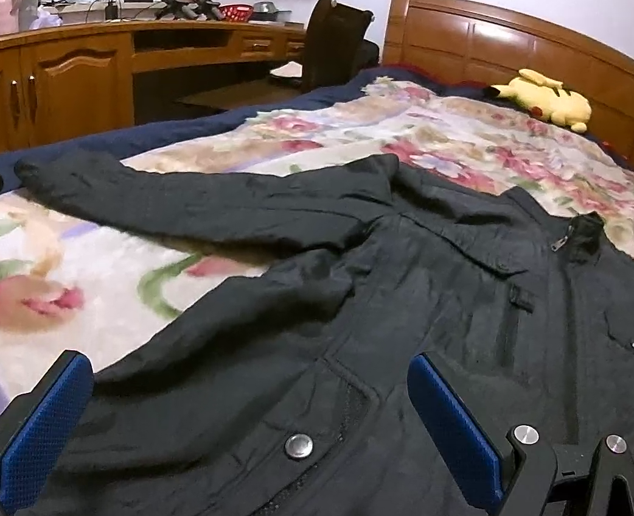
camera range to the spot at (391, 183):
17 in
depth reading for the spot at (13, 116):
34 in
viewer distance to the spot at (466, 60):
67 in
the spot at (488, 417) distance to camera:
3 in
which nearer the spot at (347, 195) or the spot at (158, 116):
the spot at (347, 195)
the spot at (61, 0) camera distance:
44 in
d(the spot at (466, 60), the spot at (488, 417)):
81 in
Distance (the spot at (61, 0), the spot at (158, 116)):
28 in
